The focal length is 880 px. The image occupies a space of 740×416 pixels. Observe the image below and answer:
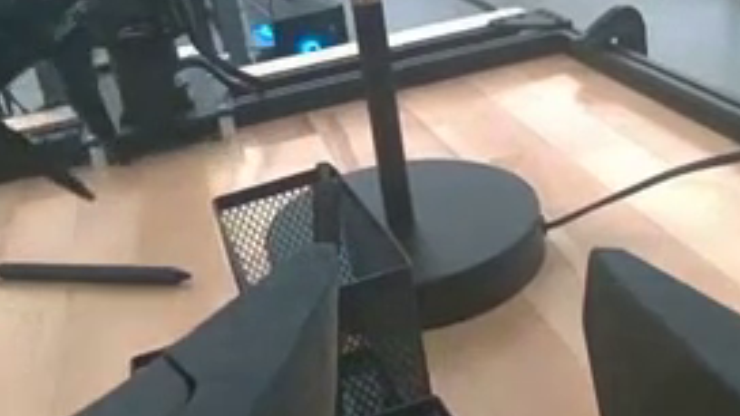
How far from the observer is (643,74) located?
695 millimetres

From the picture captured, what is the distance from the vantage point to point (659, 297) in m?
0.089

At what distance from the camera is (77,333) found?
0.508m

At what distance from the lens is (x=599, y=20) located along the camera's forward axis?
80.2cm

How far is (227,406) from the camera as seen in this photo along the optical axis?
0.223 feet

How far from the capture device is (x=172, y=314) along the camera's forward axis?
0.510 metres

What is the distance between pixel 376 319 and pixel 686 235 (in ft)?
0.839

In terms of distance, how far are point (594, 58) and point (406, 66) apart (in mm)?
168

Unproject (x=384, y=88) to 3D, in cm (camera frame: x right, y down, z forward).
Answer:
(0.8, -6.3, 46.5)

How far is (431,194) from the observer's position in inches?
20.73

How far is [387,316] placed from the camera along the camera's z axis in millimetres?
298

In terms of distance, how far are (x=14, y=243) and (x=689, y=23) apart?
3387 millimetres

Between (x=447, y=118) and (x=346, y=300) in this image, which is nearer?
(x=346, y=300)

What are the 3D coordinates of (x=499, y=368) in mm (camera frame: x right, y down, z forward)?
(60, 73, 411)

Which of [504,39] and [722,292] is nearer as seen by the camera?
[722,292]

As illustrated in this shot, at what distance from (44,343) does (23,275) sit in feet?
0.309

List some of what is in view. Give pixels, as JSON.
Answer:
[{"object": "organizer", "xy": [287, 232]}]

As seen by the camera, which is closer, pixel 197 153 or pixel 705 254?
pixel 705 254
